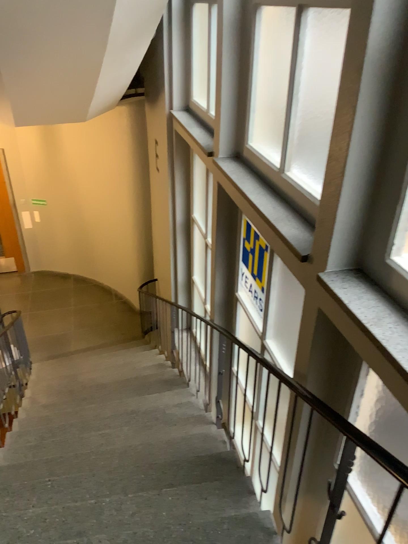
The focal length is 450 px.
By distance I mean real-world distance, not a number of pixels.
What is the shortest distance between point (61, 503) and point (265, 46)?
9.60 ft

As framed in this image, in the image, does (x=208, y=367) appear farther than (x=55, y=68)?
Yes

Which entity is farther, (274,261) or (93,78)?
(93,78)

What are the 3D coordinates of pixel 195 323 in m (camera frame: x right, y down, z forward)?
(-0.07, 0.54, 4.29)

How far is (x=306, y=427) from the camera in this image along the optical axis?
234cm

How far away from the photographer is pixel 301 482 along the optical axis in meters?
2.48

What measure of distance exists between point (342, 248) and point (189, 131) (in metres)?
2.70

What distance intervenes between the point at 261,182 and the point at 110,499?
2038 mm

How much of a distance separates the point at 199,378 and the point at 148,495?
1864 millimetres

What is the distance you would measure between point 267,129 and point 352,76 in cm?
130

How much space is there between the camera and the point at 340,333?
2029 millimetres

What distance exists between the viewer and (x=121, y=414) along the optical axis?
12.5 feet

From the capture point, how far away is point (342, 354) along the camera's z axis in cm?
216

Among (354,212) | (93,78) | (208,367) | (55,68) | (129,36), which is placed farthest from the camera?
(208,367)

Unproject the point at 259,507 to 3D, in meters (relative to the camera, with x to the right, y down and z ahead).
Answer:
(0.28, 1.22, 2.28)

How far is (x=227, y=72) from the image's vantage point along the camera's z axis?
2.99 m

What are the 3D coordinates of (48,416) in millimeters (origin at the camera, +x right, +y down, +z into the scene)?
(-1340, 1307, 3920)

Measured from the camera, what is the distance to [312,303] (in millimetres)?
2051

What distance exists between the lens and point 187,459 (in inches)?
114

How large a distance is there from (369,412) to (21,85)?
3553 millimetres

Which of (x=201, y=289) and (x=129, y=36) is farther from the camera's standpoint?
(x=201, y=289)

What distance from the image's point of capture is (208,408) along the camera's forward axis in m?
3.82

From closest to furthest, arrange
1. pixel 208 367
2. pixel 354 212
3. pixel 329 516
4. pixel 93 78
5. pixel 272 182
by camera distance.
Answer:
pixel 329 516 → pixel 354 212 → pixel 272 182 → pixel 93 78 → pixel 208 367
